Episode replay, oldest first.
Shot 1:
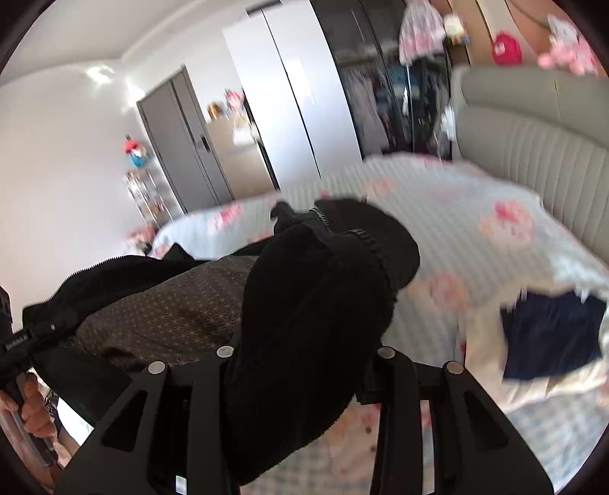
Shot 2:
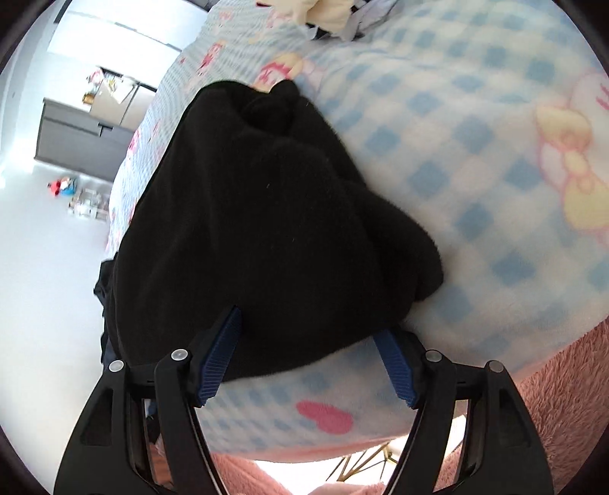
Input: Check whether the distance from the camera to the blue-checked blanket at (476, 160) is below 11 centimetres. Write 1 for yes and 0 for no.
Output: 1
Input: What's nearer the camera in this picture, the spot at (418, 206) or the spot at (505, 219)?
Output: spot at (505, 219)
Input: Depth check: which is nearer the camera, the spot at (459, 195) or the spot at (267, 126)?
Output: spot at (459, 195)
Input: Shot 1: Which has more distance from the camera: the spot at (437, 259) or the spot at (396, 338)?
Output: spot at (437, 259)
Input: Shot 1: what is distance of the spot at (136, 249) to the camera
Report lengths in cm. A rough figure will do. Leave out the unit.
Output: 184
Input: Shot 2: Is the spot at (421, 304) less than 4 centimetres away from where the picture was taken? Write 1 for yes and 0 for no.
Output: 0
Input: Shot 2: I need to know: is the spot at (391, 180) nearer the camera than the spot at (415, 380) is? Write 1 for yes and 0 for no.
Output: 0
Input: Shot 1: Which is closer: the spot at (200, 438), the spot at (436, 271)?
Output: spot at (200, 438)
